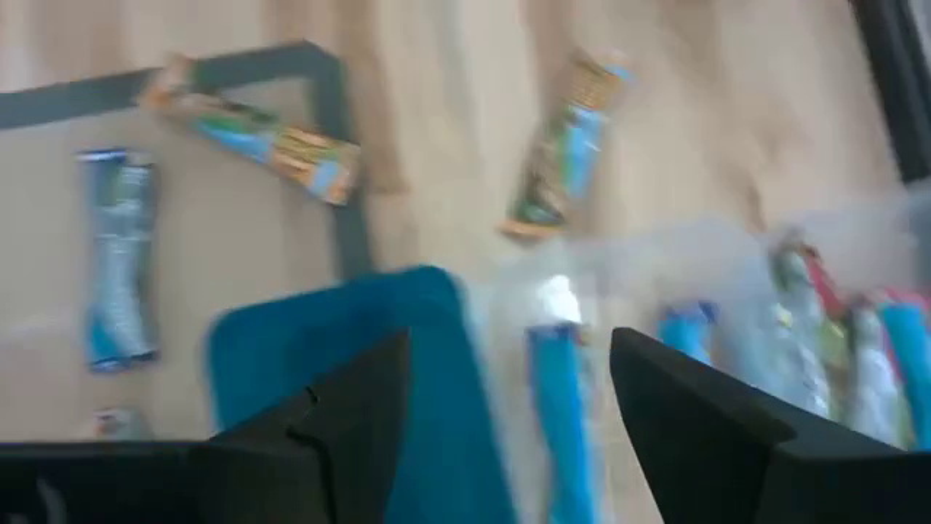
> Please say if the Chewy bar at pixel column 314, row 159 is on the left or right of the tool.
My answer: left.
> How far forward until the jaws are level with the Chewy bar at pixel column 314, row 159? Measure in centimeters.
20.0 cm ahead.
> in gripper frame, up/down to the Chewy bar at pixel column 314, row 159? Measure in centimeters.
Roughly 1.4 cm up.
